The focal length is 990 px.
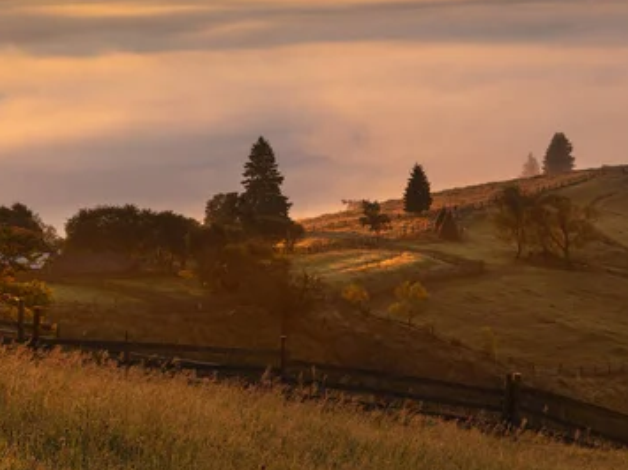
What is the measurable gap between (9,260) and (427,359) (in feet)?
82.8

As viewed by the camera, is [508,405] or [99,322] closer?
[508,405]

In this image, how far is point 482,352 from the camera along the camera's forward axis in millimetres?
65626

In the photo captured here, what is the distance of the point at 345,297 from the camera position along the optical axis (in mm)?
75821

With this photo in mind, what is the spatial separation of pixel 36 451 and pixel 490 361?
175 feet

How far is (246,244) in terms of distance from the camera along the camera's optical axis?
247ft

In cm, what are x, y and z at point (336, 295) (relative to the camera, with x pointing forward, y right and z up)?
(7669, 177, -470)

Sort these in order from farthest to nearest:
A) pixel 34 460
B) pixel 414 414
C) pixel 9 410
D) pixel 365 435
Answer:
pixel 414 414
pixel 365 435
pixel 9 410
pixel 34 460

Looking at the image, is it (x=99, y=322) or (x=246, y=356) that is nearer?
(x=246, y=356)

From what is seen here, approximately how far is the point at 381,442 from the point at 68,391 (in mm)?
4589

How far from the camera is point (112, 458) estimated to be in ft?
36.3

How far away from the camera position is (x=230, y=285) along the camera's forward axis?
72.7 meters

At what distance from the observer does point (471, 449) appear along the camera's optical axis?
15460 mm

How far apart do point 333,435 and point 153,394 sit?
2786mm

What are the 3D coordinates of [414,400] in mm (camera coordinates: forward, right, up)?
(22619, 2282, -3742)

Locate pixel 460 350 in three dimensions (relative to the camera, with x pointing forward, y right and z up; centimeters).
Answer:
(6259, 922, -727)

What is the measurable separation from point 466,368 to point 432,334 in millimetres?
7414

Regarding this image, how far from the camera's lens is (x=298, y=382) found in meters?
23.5

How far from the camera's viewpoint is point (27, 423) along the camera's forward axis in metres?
12.1

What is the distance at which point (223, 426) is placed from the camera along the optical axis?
44.3 ft

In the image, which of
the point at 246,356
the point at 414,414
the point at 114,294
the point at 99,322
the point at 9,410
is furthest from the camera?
the point at 114,294

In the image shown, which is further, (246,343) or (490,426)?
(246,343)

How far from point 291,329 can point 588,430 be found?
42.3 metres
